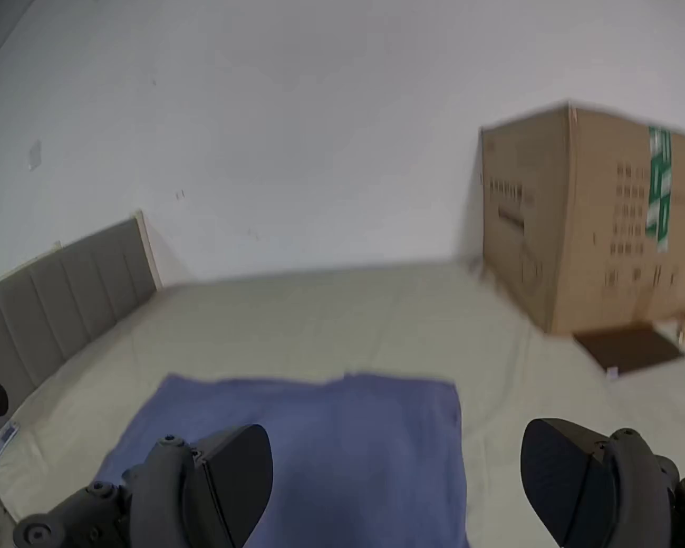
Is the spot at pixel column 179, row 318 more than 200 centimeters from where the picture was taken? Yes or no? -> No.
